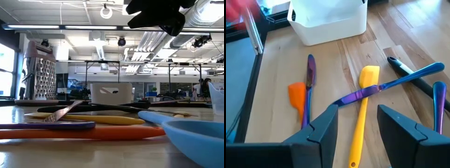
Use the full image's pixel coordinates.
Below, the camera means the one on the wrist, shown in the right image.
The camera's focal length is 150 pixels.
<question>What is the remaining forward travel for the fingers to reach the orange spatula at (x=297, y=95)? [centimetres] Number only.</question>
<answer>19.2</answer>
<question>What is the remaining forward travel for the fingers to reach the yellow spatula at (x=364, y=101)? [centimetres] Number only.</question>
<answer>15.5</answer>
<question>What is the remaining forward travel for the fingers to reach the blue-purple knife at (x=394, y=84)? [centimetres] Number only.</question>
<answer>16.6</answer>
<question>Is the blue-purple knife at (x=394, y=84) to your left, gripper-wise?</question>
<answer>no</answer>
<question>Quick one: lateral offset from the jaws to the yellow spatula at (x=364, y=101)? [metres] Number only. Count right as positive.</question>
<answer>0.023</answer>
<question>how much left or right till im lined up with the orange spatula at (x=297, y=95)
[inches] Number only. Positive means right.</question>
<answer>-4.4</answer>
